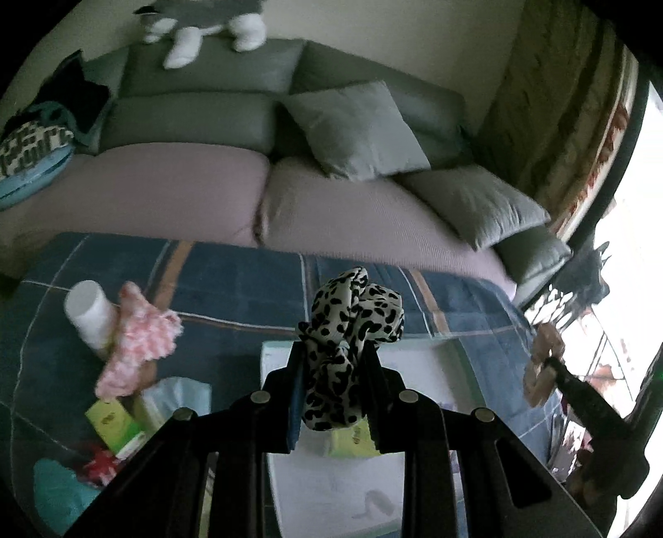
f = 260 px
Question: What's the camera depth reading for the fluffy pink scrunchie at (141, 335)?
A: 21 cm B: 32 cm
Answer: A: 21 cm

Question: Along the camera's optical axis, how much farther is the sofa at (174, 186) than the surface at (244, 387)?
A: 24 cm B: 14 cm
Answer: A: 24 cm

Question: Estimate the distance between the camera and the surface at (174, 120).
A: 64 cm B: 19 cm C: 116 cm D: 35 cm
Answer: A: 64 cm

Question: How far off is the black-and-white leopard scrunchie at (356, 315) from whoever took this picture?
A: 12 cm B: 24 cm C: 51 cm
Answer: A: 12 cm

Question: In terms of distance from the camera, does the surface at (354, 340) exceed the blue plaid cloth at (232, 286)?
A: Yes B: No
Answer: B: No

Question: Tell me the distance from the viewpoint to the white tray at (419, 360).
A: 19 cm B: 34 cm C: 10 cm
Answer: B: 34 cm

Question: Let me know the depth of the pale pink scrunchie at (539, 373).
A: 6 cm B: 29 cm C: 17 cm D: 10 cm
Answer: C: 17 cm

